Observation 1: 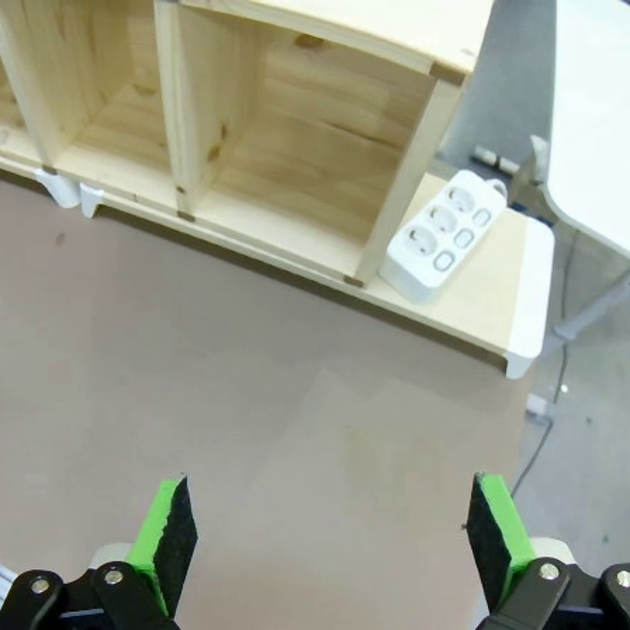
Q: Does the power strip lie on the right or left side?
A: Right
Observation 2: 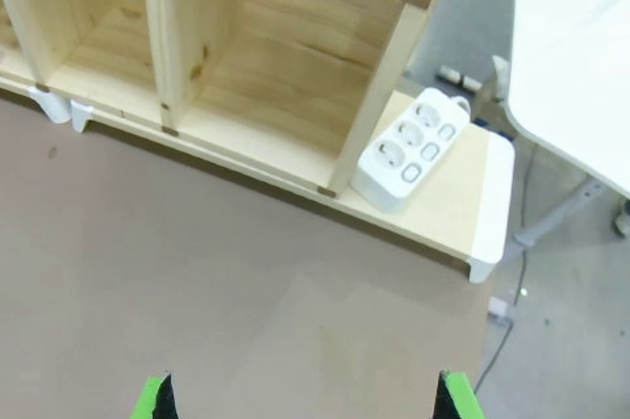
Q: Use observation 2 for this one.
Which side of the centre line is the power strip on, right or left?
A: Right
